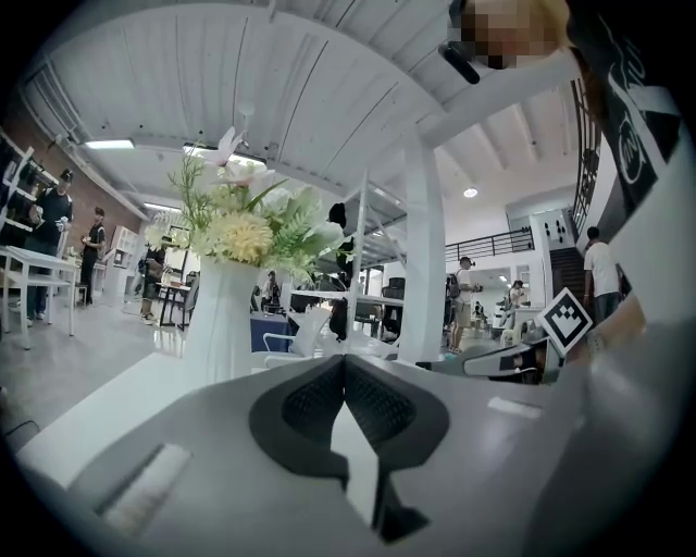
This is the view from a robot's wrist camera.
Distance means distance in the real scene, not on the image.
How long would a straight line from the point at (390, 140) to the point at (445, 162) be?
141.0 inches
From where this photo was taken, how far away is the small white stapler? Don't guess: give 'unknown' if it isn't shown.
unknown
What's the distance to the vase from the camera position? Don't guess: give 'unknown' if it isn't shown.
6.2 inches
